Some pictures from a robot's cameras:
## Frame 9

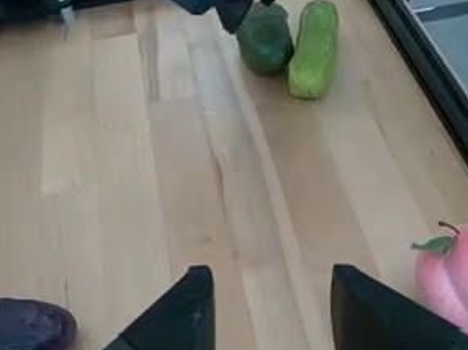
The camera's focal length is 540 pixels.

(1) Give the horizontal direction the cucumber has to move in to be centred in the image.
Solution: left
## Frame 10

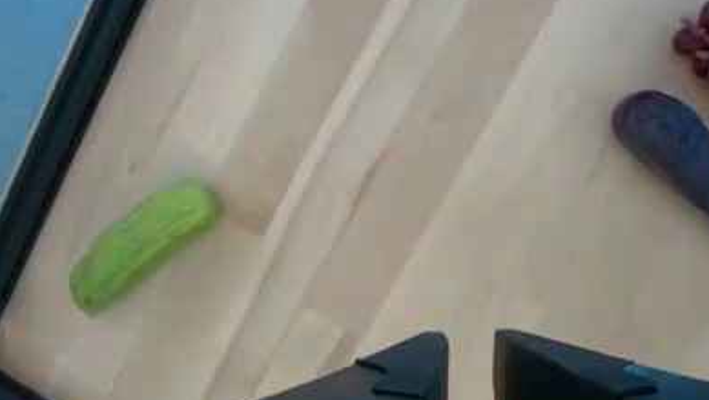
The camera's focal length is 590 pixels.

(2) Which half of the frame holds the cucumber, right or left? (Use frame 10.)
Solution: left
